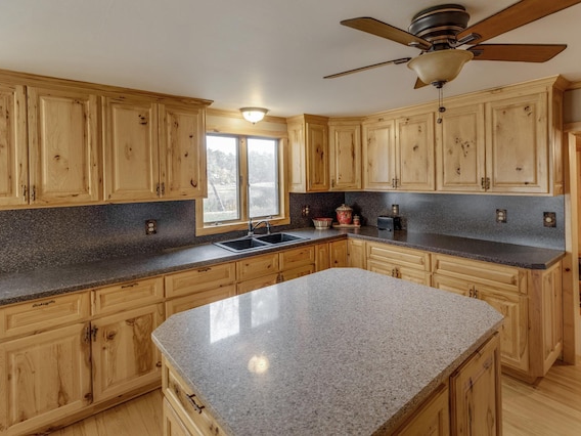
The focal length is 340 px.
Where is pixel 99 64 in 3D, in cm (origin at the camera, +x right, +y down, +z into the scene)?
(-114, -92, 206)

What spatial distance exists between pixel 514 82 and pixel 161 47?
8.05 ft

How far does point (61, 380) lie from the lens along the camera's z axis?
2.13 m

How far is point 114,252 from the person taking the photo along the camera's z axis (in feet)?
9.12

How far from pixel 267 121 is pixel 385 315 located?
2722 millimetres

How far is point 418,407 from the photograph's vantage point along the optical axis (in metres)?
1.04

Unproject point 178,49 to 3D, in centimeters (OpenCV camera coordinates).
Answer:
(-60, -91, 185)

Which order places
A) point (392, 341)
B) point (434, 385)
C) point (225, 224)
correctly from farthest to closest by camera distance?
point (225, 224) → point (392, 341) → point (434, 385)

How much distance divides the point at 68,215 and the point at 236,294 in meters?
1.41

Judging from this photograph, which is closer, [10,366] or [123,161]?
[10,366]

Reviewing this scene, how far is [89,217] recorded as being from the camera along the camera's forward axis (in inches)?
105

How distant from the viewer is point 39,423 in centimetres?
206

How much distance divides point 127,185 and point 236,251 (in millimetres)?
989

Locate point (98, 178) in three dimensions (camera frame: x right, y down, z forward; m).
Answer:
(-1.36, -0.28, 2.46)

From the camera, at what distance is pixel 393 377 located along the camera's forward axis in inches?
41.0

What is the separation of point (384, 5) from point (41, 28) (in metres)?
1.55

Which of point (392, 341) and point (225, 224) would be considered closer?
point (392, 341)

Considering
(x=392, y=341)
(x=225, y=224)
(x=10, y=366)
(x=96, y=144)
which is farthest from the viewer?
(x=225, y=224)

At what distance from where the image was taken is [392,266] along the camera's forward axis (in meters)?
3.21

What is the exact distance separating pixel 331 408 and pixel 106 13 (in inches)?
68.8

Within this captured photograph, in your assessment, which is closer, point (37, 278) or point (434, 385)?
point (434, 385)

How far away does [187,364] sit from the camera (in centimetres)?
116

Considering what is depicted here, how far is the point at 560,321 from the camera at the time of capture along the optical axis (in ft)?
8.67
